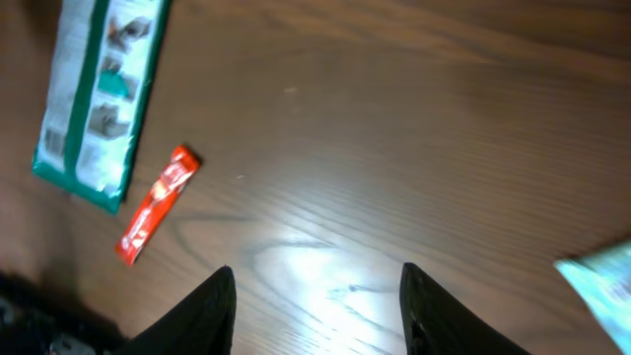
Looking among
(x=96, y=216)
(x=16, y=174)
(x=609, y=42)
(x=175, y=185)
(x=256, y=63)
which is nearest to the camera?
(x=609, y=42)

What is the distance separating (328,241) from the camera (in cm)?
29.4

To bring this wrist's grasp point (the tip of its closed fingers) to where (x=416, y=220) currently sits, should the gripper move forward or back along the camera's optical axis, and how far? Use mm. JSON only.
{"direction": "forward", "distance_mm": 174}

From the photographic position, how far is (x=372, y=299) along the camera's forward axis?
0.286m

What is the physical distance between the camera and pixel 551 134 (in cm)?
23.4

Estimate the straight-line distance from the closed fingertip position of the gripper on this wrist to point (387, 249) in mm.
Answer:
197

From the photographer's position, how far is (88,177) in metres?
0.358

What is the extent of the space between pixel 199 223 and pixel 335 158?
16.2cm

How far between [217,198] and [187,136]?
0.071 m

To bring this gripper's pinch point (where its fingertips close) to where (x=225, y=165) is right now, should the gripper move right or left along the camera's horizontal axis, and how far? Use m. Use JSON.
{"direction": "left", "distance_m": 0.087}

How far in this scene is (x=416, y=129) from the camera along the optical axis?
0.859 ft

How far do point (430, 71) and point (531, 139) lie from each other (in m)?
0.091

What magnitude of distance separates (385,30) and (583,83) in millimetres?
147

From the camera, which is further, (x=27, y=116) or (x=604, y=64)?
(x=27, y=116)

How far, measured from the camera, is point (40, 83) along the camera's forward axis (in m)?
0.386

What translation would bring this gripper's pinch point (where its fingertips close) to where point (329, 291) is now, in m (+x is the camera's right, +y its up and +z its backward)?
(0.016, -0.073, -0.203)

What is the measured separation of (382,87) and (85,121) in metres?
0.321

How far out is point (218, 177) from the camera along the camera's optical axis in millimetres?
323

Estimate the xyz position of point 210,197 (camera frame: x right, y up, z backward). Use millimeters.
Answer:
(-105, -22, -328)

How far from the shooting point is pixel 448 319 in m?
0.062

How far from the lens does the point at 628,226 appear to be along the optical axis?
22.5 cm

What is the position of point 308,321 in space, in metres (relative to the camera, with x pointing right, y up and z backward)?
(-0.004, -0.141, -0.308)

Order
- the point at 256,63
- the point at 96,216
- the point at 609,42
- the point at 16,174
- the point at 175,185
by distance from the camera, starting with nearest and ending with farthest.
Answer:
the point at 609,42
the point at 256,63
the point at 175,185
the point at 96,216
the point at 16,174

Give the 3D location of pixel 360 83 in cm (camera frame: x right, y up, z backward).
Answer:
(4.1, 7.9, -27.2)

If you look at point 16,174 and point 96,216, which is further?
point 16,174

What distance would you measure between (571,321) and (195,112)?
1.213 feet

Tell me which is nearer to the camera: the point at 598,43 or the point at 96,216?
the point at 598,43
